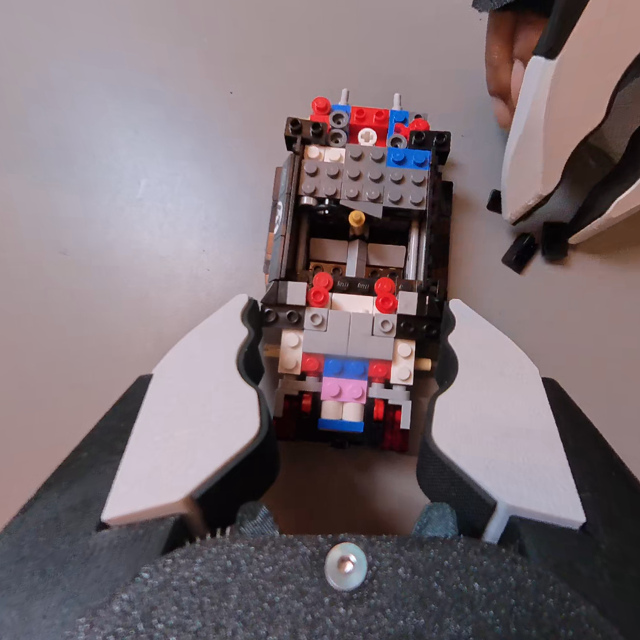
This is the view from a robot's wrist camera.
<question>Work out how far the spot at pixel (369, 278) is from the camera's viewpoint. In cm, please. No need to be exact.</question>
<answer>It's about 13 cm away.</answer>
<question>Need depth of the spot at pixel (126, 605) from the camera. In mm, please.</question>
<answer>47 mm.</answer>
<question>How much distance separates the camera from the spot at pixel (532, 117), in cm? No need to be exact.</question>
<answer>11 cm.</answer>
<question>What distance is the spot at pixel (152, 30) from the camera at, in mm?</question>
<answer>180 mm.</answer>
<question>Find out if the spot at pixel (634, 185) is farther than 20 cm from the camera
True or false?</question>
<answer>false</answer>
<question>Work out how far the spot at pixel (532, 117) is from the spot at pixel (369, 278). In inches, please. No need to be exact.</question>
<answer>They're about 3 in apart.</answer>
